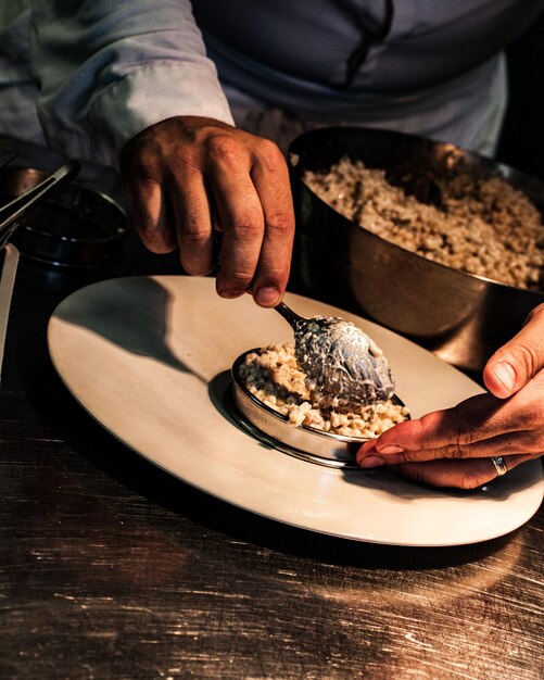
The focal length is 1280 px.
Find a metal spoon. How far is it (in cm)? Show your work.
Location: (340, 359)
Edges: (276, 306), (390, 398)
Apparent size = √((390 − 276)² + (398 − 306)²) = 146 px
True size ≈ 7.5 cm
Distance from the camera = focal length × true size ÷ apparent size = 1280 × 7.5 ÷ 146 = 65.8 cm
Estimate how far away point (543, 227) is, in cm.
91.3
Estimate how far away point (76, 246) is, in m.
0.755
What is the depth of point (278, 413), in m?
0.640
